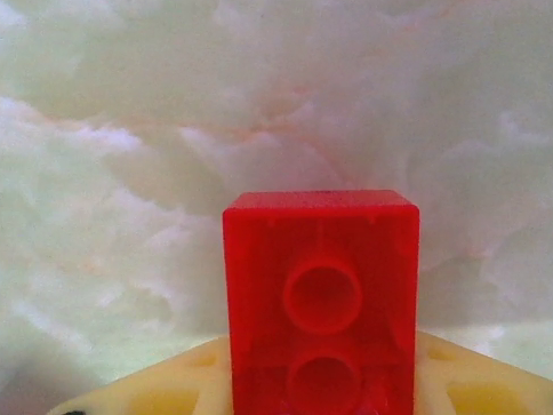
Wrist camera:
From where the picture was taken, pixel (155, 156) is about 3.9 inches away.
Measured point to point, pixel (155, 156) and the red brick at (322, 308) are 2.1 inches apart.
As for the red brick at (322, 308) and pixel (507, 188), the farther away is pixel (507, 188).
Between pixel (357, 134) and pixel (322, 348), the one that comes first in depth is pixel (322, 348).
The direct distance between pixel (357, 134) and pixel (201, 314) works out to 2.2 inches.
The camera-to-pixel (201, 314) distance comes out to 4.2 inches.
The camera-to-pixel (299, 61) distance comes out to 3.7 inches.
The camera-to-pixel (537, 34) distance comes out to 3.5 inches.
